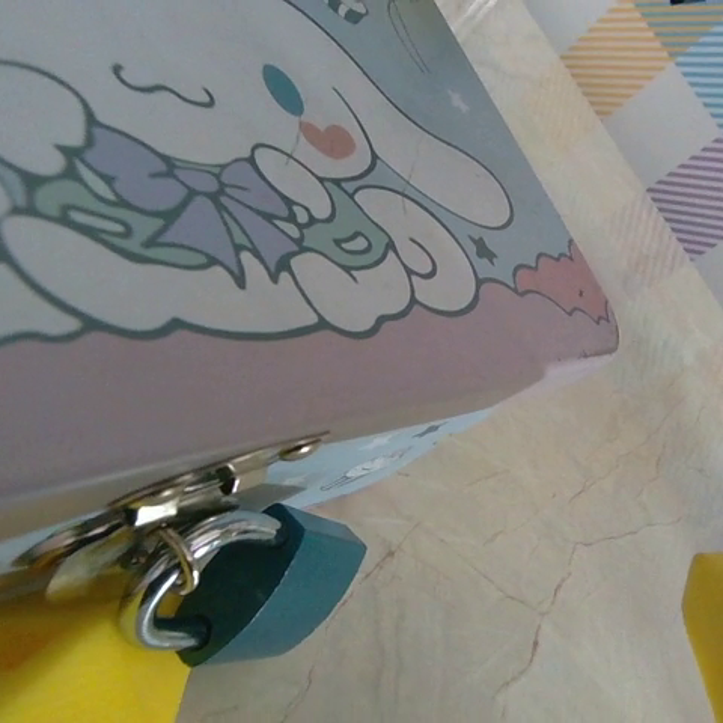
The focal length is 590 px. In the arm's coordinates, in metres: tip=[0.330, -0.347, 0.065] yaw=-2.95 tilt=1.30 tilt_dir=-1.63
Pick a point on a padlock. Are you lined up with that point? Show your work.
Padlock: at (267, 595)
Going straight down, the gripper lands at: (287, 655)
Error right in the image ≈ -0.024 m
Error up in the image ≈ -0.005 m (as if seen from straight overhead; perspective puts the point's pixel above the landing spot)
Image right, in the arm's axes = (cos(yaw), sin(yaw)) = (cos(-2.95), sin(-2.95)) = (-0.982, -0.190)
Image up, in the arm's axes = (-sin(yaw), cos(yaw)) = (0.190, -0.982)
Move = error right × image right + error up × image up = -0.024 × (-0.982, -0.190) + (-0.005) × (0.190, -0.982) = (0.023, 0.009) m
New position = tip + move = (0.330, -0.347) + (0.023, 0.009) = (0.353, -0.338) m
Distance to move = √(0.023² + 0.009²) = 0.025 m
Lined up (within 0.02 m)? 0.025 ≥ 0.02, so no
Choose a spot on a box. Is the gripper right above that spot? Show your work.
Box: at (267, 347)
Going straight down, the gripper lands at: (287, 655)
Error right in the image ≈ -0.048 m
Error up in the image ≈ 0.001 m
Image right, in the arm's axes = (cos(yaw), sin(yaw)) = (cos(-2.95), sin(-2.95)) = (-0.982, -0.190)
Image up, in the arm's axes = (-sin(yaw), cos(yaw)) = (0.190, -0.982)
Move = error right × image right + error up × image up = -0.048 × (-0.982, -0.190) + 0.001 × (0.190, -0.982) = (0.047, 0.008) m
New position = tip + move = (0.330, -0.347) + (0.047, 0.008) = (0.377, -0.339) m
Distance to move = √(0.047² + 0.008²) = 0.048 m
Lined up (within 0.02 m)? 0.048 ≥ 0.02, so no
